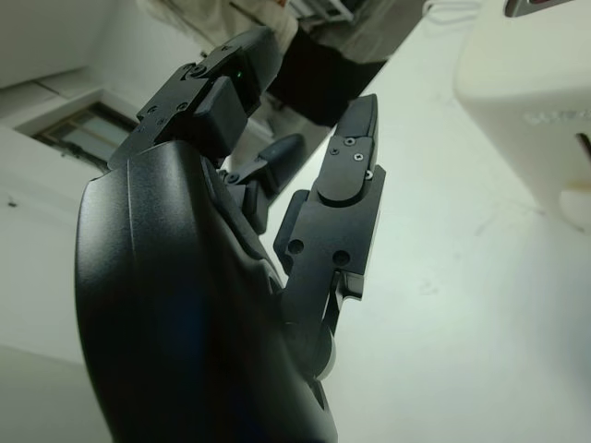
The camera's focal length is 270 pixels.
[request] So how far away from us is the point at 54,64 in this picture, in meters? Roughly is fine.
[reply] 3.00
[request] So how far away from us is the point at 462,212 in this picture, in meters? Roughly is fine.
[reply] 0.30
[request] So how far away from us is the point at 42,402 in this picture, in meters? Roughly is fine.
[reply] 1.33
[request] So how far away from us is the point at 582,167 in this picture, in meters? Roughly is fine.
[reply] 0.14
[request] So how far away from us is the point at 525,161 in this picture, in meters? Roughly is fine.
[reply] 0.16
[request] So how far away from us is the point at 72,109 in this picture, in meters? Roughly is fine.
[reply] 3.21
